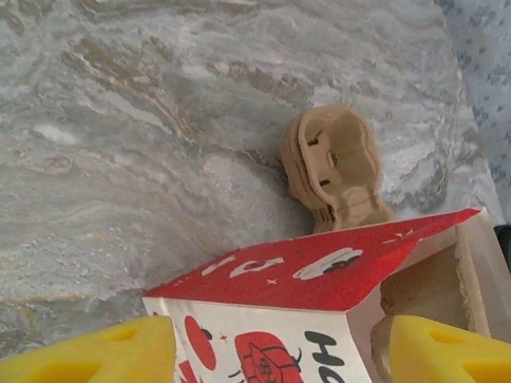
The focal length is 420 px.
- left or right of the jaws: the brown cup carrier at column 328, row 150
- right
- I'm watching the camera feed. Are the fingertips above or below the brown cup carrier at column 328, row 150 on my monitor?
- below
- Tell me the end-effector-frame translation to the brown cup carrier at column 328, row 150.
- right: 2.2 in; down: 4.0 in; forward: 15.0 in
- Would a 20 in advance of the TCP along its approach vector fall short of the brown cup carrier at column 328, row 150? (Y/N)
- N
